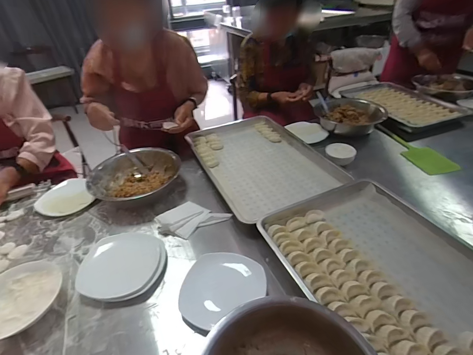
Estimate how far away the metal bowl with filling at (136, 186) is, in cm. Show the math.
Edges: (86, 187), (181, 163)
Real size ≈ 31.8 cm
Apparent size = sqrt((181 - 86)^2 + (187 - 163)^2) = 98 px
Focal length ≈ 280 px
Depth = focal length * real size / apparent size = 280 * 31.8 / 98 = 90.9 cm
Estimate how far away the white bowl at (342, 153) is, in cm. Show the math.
Edges: (325, 153), (356, 153)
Real size ≈ 10.7 cm
Apparent size = 356 - 325 = 31 px
Depth = focal length * real size / apparent size = 280 * 10.7 / 31 = 96.6 cm
